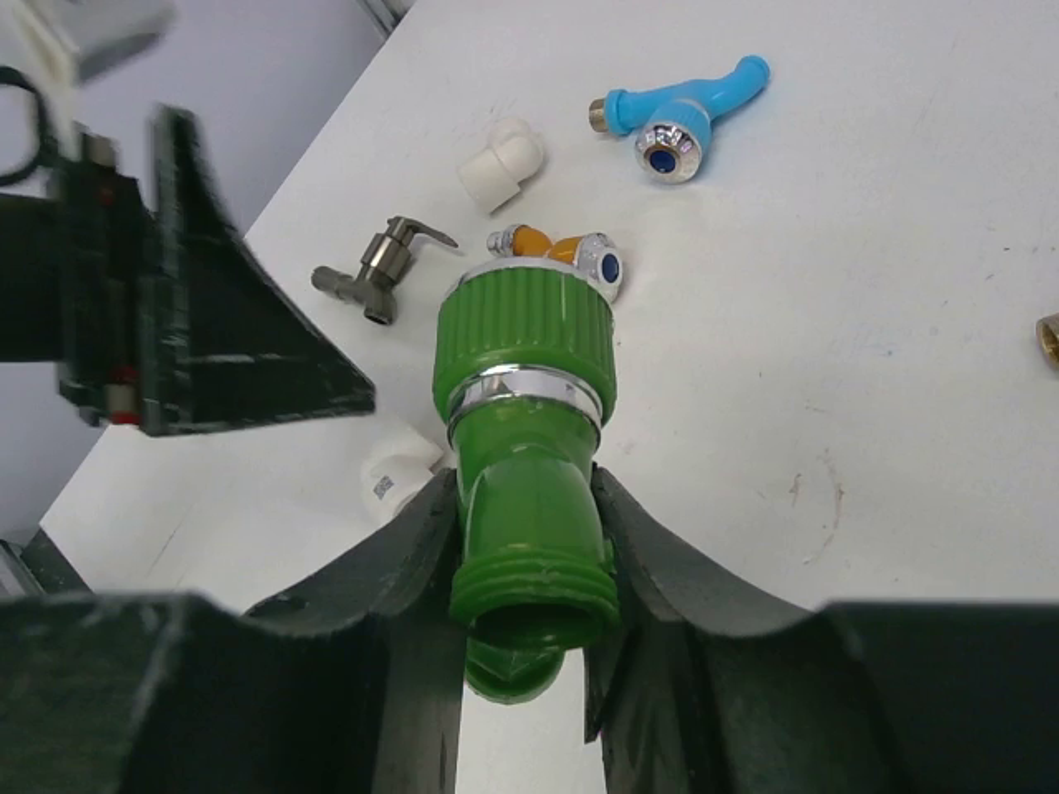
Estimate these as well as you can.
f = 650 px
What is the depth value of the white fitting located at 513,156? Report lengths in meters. The camera sees the white fitting located at 513,156 at a depth of 0.425m.
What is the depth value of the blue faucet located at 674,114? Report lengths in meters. The camera sees the blue faucet located at 674,114 at a depth of 0.350m.
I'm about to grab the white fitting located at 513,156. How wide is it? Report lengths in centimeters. Edge to edge, the white fitting located at 513,156 spans 3.1cm.
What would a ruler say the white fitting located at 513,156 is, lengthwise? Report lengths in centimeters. The object referred to as the white fitting located at 513,156 is roughly 6.0cm long.
